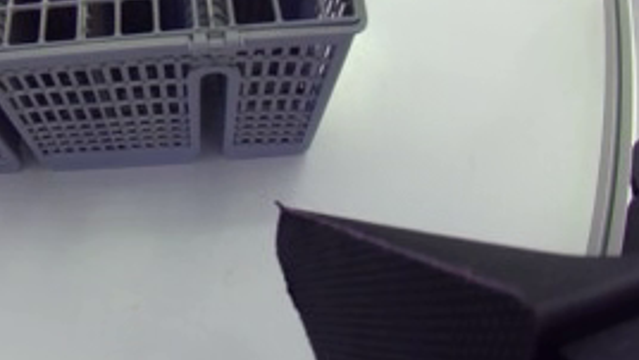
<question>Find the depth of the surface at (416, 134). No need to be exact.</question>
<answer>~32 cm</answer>
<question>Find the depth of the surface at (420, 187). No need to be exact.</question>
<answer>~31 cm</answer>
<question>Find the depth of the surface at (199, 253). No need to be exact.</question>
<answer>~28 cm</answer>
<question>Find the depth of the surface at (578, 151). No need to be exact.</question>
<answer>~34 cm</answer>
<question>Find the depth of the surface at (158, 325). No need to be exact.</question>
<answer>~26 cm</answer>
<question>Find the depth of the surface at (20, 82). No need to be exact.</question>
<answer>~19 cm</answer>
